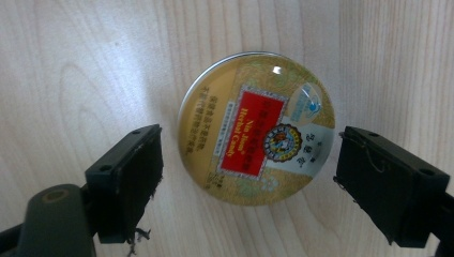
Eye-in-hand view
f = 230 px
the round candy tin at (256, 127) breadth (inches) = 2.7
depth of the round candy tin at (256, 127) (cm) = 10.1
